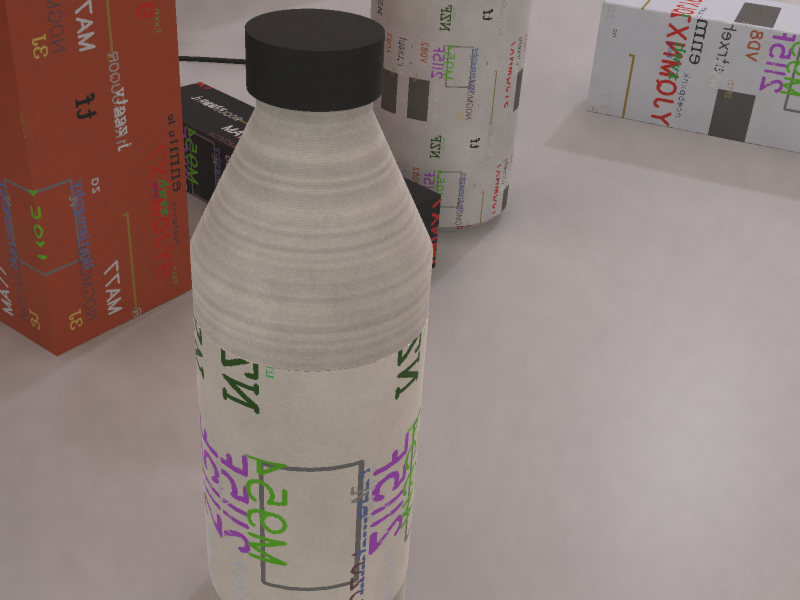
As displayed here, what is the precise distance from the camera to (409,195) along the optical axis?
24.0 centimetres

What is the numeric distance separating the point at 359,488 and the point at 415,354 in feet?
0.121

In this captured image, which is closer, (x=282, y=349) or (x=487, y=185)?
(x=282, y=349)

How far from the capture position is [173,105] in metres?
0.404

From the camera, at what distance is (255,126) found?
224 mm

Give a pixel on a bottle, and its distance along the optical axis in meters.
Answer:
(310, 326), 0.225 meters

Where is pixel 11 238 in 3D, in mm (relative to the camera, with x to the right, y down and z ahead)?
(-148, -23, 389)

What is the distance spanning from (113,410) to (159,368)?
0.098 ft

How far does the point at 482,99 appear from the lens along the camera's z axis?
1.555 feet

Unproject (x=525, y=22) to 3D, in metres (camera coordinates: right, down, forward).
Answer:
(0.058, -0.128, 0.473)

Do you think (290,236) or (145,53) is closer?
(290,236)

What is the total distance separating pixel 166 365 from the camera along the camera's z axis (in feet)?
1.324

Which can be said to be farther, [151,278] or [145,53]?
[151,278]

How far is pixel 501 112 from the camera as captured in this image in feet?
1.590

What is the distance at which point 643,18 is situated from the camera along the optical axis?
626mm

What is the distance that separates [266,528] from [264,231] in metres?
0.081

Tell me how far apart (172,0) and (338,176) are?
19.9cm

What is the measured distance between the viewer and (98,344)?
1.355 ft
